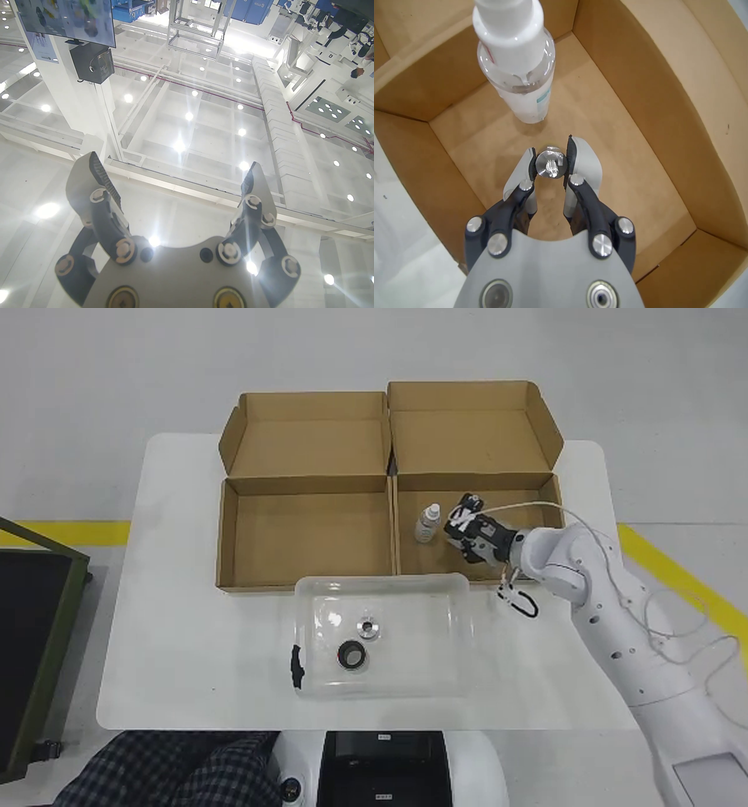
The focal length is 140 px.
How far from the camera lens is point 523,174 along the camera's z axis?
9.8 cm

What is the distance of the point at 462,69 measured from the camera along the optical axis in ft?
0.409

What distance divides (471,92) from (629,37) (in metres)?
0.167

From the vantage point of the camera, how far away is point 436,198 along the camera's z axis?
0.108 metres

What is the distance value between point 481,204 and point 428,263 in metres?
0.104

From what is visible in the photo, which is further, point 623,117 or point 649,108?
point 623,117

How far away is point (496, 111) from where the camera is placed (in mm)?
157

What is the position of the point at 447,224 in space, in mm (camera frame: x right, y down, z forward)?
(-82, 58, 102)

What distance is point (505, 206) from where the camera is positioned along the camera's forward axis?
74mm

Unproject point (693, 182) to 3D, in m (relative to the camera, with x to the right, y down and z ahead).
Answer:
(0.152, 0.038, 0.142)

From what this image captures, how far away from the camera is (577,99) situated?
0.163 metres

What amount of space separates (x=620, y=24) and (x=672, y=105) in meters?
0.084

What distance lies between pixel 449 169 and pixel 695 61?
272 millimetres

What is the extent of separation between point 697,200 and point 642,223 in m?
0.069

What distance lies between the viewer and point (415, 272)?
0.150 meters

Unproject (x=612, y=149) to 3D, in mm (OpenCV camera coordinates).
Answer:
(67, 2, 165)

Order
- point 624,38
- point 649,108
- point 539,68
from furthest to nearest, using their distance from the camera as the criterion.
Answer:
1. point 649,108
2. point 624,38
3. point 539,68

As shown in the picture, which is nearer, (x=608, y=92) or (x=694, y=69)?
(x=694, y=69)

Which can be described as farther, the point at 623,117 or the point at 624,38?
the point at 623,117

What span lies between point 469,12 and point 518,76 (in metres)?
0.083

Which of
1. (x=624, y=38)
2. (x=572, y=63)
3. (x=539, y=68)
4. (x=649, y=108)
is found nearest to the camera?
(x=539, y=68)

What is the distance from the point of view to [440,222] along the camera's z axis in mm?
98

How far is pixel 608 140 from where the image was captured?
0.165m
